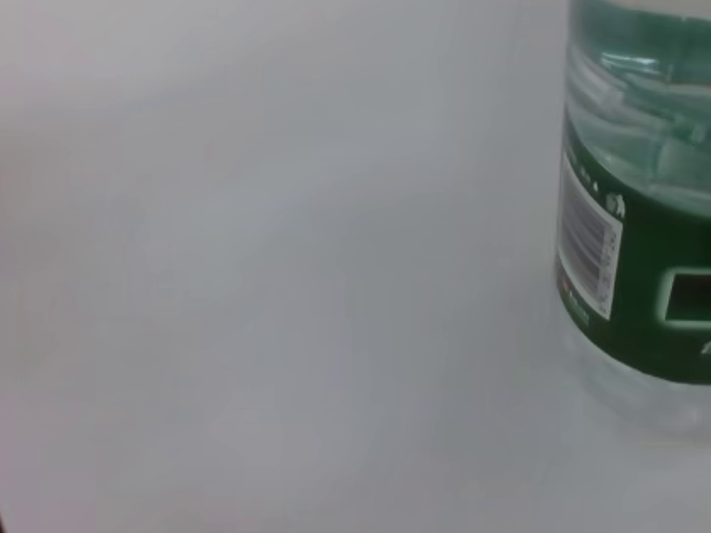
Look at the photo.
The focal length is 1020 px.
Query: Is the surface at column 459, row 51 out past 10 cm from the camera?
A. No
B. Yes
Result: B. Yes
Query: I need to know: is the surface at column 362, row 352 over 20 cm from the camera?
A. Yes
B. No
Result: A. Yes
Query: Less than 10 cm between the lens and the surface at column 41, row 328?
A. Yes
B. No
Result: B. No
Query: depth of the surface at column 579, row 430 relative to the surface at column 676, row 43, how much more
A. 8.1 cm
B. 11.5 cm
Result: A. 8.1 cm
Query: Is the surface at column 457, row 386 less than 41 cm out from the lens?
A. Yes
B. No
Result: A. Yes
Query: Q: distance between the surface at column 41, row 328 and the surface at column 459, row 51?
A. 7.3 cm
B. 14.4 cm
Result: B. 14.4 cm
